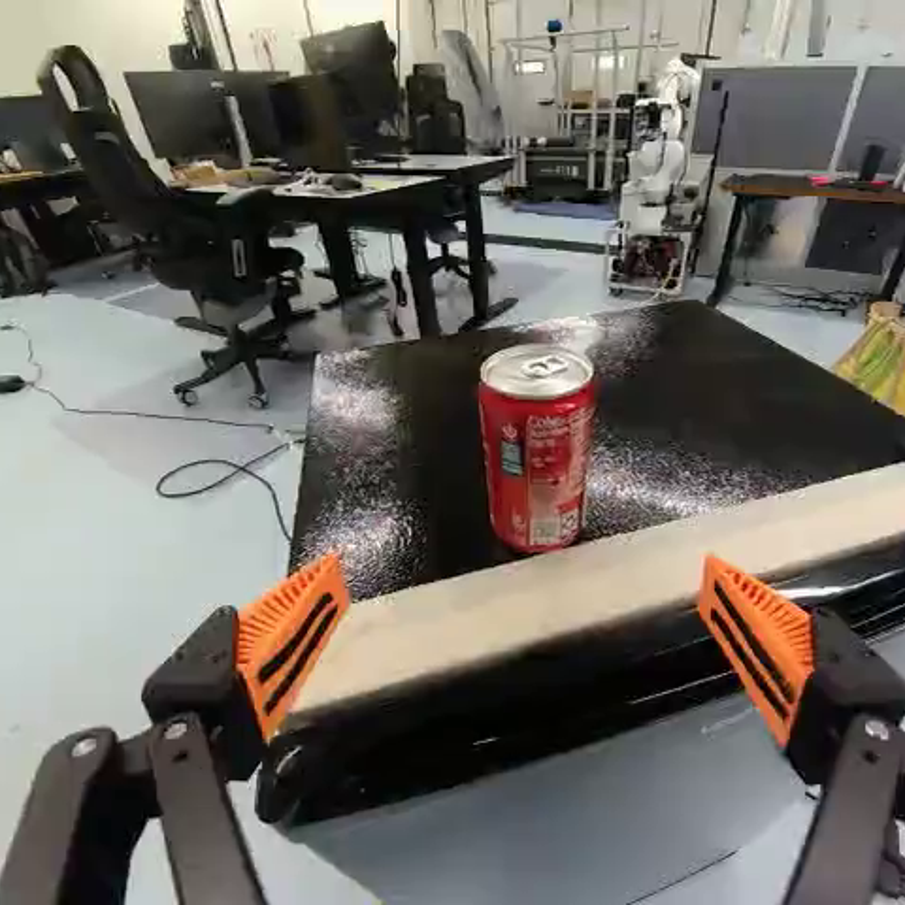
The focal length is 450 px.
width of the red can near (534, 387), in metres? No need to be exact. roughly 0.05 metres
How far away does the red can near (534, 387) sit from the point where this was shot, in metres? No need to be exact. roughly 0.20 metres
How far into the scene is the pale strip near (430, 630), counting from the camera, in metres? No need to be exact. roughly 0.22 metres
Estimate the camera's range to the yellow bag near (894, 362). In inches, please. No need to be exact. roughly 70 inches
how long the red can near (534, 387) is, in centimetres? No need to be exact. roughly 11 centimetres
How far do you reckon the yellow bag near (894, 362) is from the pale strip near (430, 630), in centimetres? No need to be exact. roughly 225 centimetres
